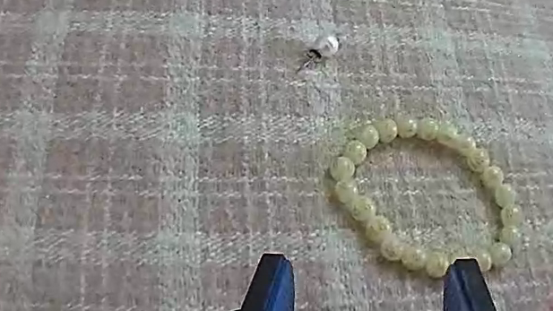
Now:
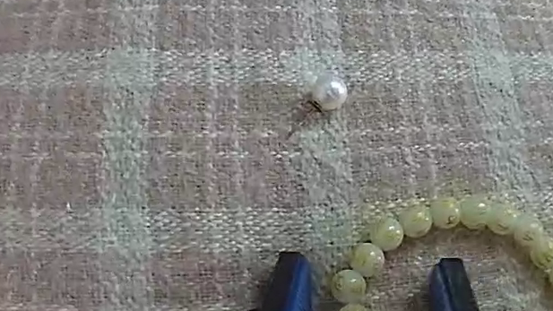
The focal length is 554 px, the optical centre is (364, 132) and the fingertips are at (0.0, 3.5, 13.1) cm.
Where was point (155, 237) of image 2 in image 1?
[203, 133]
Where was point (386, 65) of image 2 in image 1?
[364, 34]
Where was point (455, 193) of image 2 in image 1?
[412, 117]
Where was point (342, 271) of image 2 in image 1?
[337, 157]
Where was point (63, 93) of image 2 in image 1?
[138, 38]
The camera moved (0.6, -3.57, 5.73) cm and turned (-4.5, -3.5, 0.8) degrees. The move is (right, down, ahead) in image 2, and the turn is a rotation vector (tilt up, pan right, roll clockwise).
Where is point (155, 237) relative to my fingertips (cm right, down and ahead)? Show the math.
Match in image 1: (203, 133)
Lens distortion: large, but it mostly cancels out here
With the camera's turn undone = (203, 133) rotated by (4.5, 3.5, -0.8) degrees = (238, 92)
Shift in y = 92 - 237 = -145 px
Pixels from centre = 92 - 132 = -40 px
Depth = (focal length * move down - pixels from centre * move ahead) / shift = (554 * (-3.57) - (-40) * 5.73) / (-145) = (-1977.78 - (-229.2)) / (-145) = -1748.58 / (-145) = 12.1 cm
Right of the camera ~ -4.9 cm
Down from the camera ~ 2.4 cm
Offset = (right, down, depth) - fingertips = (-4.9, 2.4, 12.1) - (0.0, 3.5, 13.1) = (-4.9, -1.1, -1.0) cm
Between the fingers? maybe
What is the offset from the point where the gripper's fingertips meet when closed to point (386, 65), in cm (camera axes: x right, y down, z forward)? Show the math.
Match in image 1: (364, 34)
Lens distortion: small
With the camera's turn undone = (364, 34) rotated by (4.5, 3.5, -0.8) degrees = (396, -12)
Shift in y = -12 - 65 = -77 px
Pixels from centre = -12 - 132 = -144 px
Depth = (focal length * move down - pixels from centre * move ahead) / shift = (554 * (-3.57) - (-144) * 5.73) / (-77) = (-1977.78 - (-825.12)) / (-77) = -1152.66 / (-77) = 15.0 cm
Right of the camera = (x - centre x) * depth / focal length = (386 - 364) * 15.0 / 554 = 0.6 cm
Down from the camera = (y - centre y) * depth / focal length = (65 - 132) * 15.0 / 554 = -1.8 cm
Offset = (right, down, depth) - fingertips = (0.6, -1.8, 15.0) - (0.0, 3.5, 13.1) = (0.6, -5.3, 1.9) cm
Between the fingers? no
